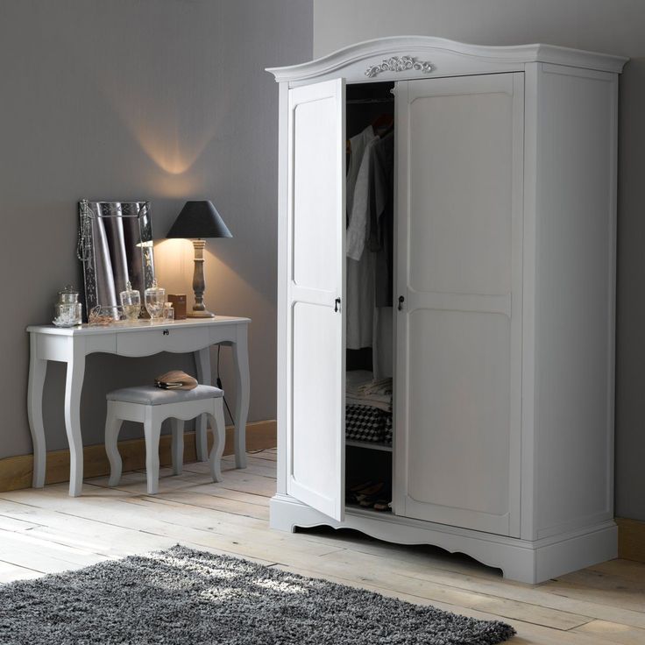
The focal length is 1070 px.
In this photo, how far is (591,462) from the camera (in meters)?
3.94

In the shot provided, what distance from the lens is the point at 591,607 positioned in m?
3.43

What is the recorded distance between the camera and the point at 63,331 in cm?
493

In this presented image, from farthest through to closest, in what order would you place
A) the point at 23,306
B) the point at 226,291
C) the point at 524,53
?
1. the point at 226,291
2. the point at 23,306
3. the point at 524,53

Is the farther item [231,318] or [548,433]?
[231,318]

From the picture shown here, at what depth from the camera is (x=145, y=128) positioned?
5.64 meters

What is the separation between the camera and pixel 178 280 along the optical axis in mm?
5840

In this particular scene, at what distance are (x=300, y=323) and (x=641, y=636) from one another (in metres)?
1.75

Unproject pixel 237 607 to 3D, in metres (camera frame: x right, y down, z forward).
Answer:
(-0.27, 0.89, 3.32)

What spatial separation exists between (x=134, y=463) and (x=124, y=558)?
1771 millimetres

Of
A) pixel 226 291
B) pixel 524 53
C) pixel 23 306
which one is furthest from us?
pixel 226 291

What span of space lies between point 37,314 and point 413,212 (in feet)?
7.03

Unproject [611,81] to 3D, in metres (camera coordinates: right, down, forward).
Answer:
(1.06, -0.88, 3.91)

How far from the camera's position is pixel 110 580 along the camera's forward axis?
358cm

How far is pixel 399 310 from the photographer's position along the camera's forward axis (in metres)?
4.00

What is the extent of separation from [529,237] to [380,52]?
3.03 ft

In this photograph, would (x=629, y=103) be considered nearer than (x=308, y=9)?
Yes

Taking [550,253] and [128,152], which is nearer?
[550,253]

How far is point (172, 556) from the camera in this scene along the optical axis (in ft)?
12.7

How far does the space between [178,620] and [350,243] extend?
1.65 m

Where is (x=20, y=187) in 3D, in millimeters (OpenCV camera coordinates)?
(-1440, -646, 5098)

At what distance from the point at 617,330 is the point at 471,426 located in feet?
2.25

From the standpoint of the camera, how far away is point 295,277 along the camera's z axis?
426cm
